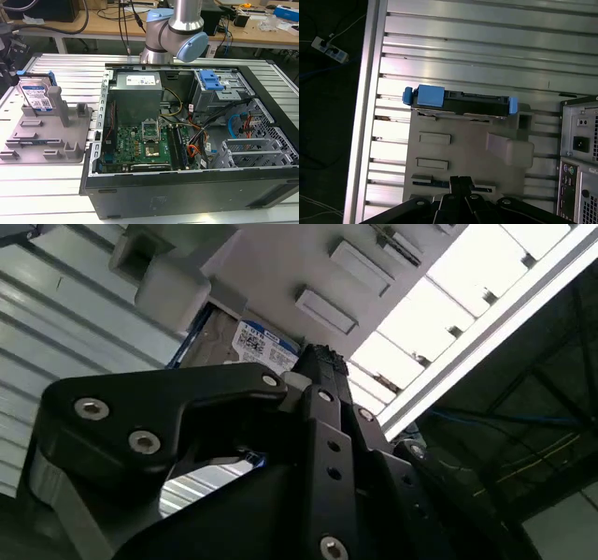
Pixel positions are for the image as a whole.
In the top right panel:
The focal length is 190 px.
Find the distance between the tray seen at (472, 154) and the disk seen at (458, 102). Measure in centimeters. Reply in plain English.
The tray seen at (472, 154) and the disk seen at (458, 102) are 17.0 centimeters apart.

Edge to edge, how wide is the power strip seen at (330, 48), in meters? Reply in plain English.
Edge to edge, the power strip seen at (330, 48) spans 0.074 meters.

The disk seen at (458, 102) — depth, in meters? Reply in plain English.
From where the picture was taken, the disk seen at (458, 102) is about 0.191 meters away.

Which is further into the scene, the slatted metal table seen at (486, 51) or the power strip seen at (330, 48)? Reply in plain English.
Looking at the slatted metal table seen at (486, 51) and the power strip seen at (330, 48), the one further back is the power strip.

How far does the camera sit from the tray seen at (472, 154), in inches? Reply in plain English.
The depth of the tray seen at (472, 154) is 13.2 inches.

